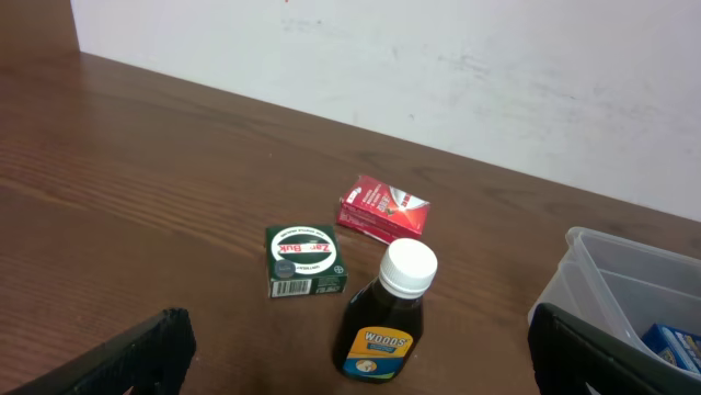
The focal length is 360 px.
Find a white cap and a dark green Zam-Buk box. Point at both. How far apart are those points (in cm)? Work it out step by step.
White cap: pixel (410, 262), depth ~ 19.5 cm
Dark green Zam-Buk box: pixel (308, 272), depth ~ 28.7 cm
Offset in the image plane ~ 7.2 cm
Depth offset = 28.7 - 19.5 = 9.2 cm
Distance = sqrt(offset in the image plane**2 + depth offset**2) = sqrt(7.2**2 + 9.2**2) = 11.7 cm
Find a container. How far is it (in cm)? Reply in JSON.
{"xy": [624, 284], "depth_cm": 31.0}
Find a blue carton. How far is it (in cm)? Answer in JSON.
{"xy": [673, 343], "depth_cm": 30.5}
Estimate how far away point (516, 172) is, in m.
0.601
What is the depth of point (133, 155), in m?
0.404
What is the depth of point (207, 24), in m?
0.544
